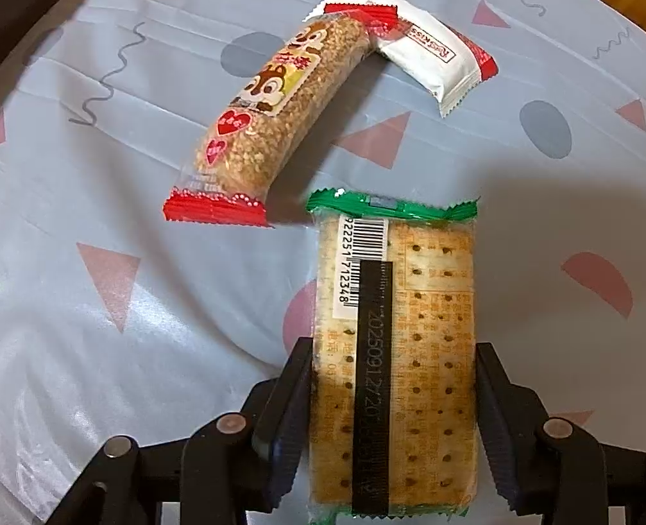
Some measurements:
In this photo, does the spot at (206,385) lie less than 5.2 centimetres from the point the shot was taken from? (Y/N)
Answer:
N.
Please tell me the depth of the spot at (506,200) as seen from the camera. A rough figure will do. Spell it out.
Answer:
Fourteen centimetres.
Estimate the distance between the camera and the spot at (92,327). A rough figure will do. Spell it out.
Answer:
Twelve centimetres.
